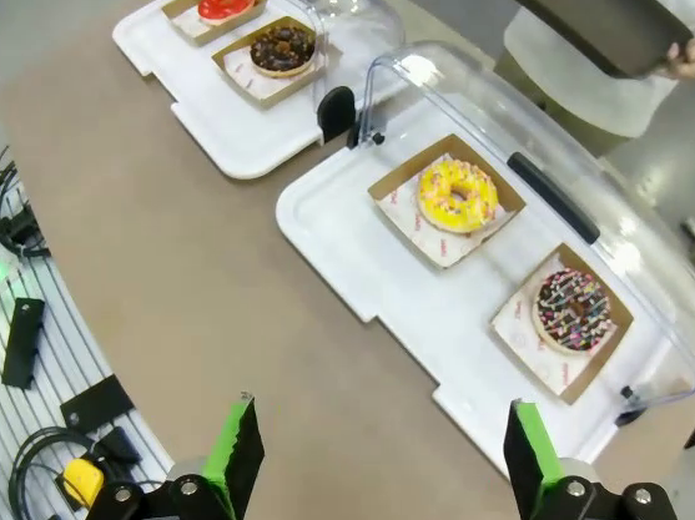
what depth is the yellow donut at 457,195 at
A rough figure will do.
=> 53 centimetres
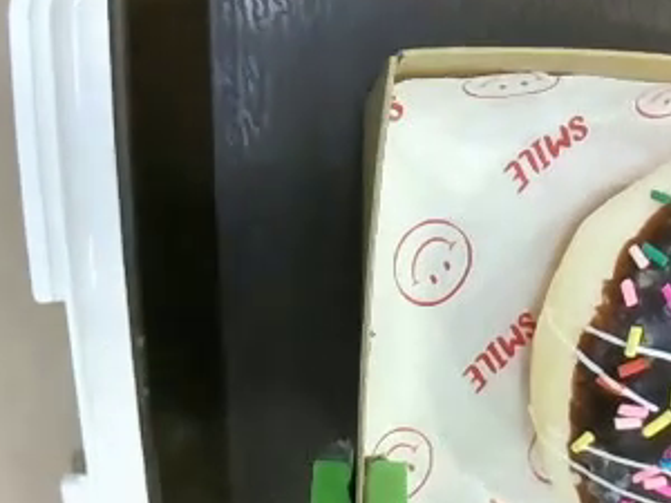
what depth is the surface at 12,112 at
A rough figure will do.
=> 38 centimetres
